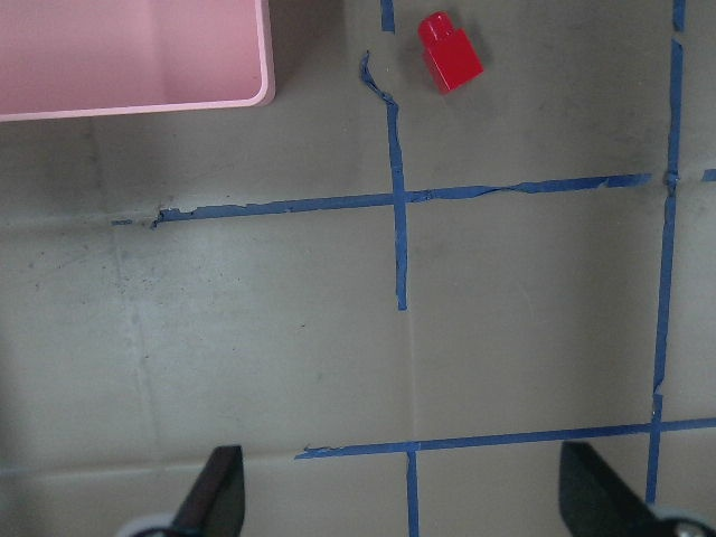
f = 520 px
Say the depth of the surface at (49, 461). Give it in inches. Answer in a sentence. Seen from the camera, the surface at (49, 461) lies at a depth of 19.4 inches.
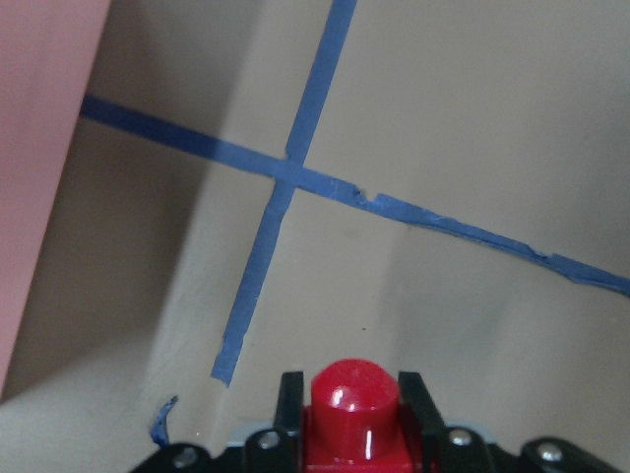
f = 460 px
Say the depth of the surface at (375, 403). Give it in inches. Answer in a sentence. Seen from the camera, the surface at (375, 403) lies at a depth of 5.2 inches.
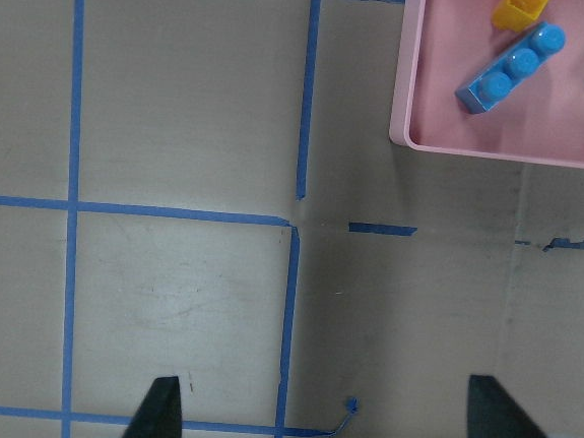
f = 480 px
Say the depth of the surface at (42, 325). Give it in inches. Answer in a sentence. Seen from the camera, the surface at (42, 325) lies at a depth of 20.9 inches.
